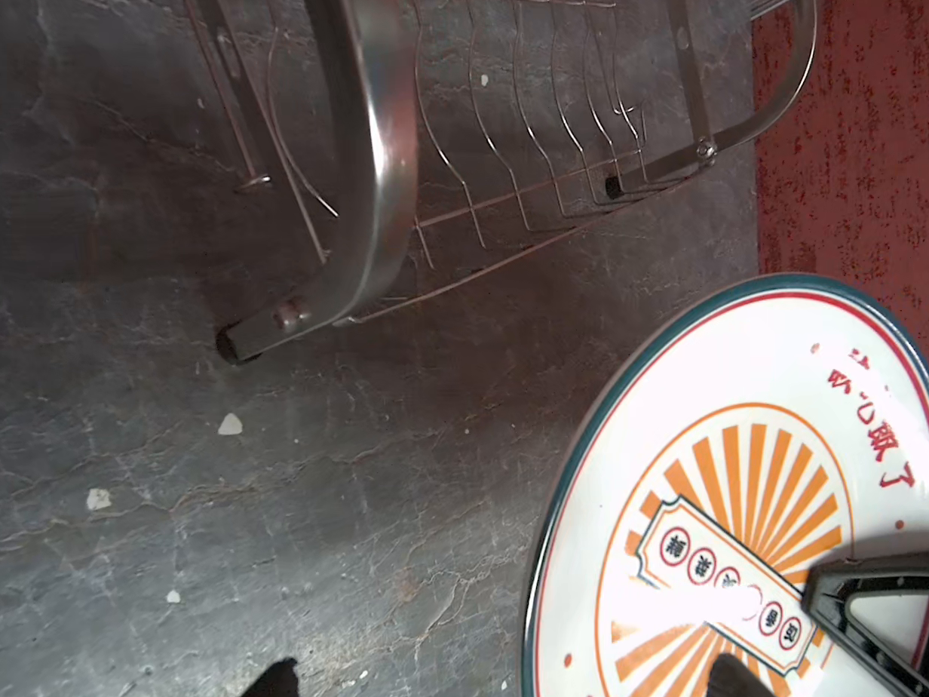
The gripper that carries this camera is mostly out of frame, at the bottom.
Hey, is the hand aimed at the top plate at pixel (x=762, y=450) to within about 4 centimeters?

nope

Homework: given the wrist camera view, must the robot's hand move up or down to point directly at the dish rack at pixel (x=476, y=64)?

up

Would you say the dish rack is left or right of the gripper?

left

Need depth of the dish rack from the camera.

approximately 31.0 centimeters

How far forward is the top plate, measured from the fingertips along where the gripper points?

approximately 7.7 centimeters

